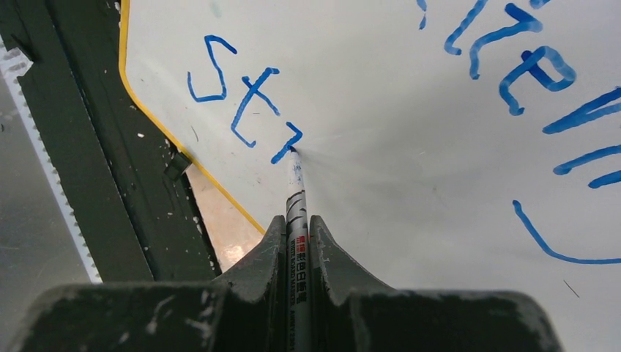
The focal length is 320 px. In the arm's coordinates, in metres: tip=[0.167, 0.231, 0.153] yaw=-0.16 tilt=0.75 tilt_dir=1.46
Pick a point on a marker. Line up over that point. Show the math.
Marker: at (298, 219)
Going straight down, the gripper lands at: (308, 198)
Offset right in the picture ≈ -0.001 m
Offset up in the picture ≈ 0.005 m, ignoring height (the point only appears below the landing spot because of the viewpoint)
Picture right, in the arm's axes = (cos(yaw), sin(yaw)) = (cos(-0.16), sin(-0.16)) = (0.987, -0.159)
Picture up, in the arm's axes = (-sin(yaw), cos(yaw)) = (0.159, 0.987)
Move = offset right × picture right + offset up × picture up = -0.001 × (0.987, -0.159) + 0.005 × (0.159, 0.987) = (0.000, 0.005) m
New position = tip + move = (0.167, 0.231) + (0.000, 0.005) = (0.167, 0.236) m
Distance to move = √(0.000² + 0.005²) = 0.005 m
Lined up already (within 0.02 m)? 0.005 < 0.02, so yes
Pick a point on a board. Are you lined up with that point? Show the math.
Board: at (441, 102)
Going straight down, the gripper lands at: (308, 198)
Offset right in the picture ≈ 0.057 m
Offset up in the picture ≈ 0.054 m
Picture right, in the arm's axes = (cos(yaw), sin(yaw)) = (cos(-0.16), sin(-0.16)) = (0.987, -0.159)
Picture up, in the arm's axes = (-sin(yaw), cos(yaw)) = (0.159, 0.987)
Move = offset right × picture right + offset up × picture up = 0.057 × (0.987, -0.159) + 0.054 × (0.159, 0.987) = (0.065, 0.044) m
New position = tip + move = (0.167, 0.231) + (0.065, 0.044) = (0.232, 0.275) m
Distance to move = √(0.065² + 0.044²) = 0.078 m
Lined up (within 0.02 m)? 0.078 ≥ 0.02, so no
